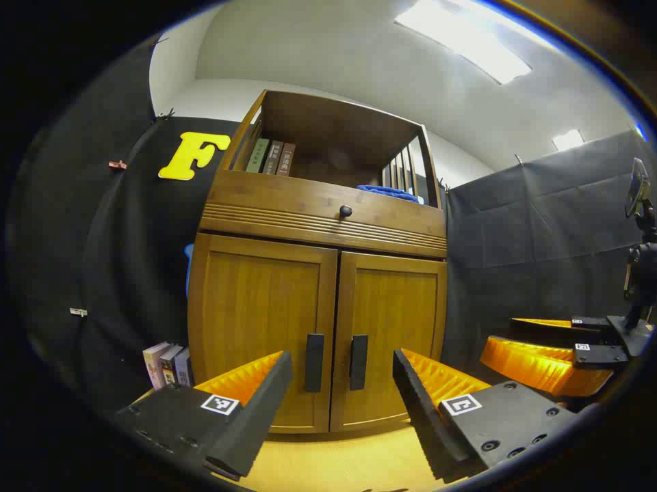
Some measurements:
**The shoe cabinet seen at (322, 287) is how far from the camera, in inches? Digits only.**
15.6

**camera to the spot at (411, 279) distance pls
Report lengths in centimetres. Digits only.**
44.1

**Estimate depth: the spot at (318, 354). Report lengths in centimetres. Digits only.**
34.5

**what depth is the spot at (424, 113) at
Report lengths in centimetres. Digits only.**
175.6

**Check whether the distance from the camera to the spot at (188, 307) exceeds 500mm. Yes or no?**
no

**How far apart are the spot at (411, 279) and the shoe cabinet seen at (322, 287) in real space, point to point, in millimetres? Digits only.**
195

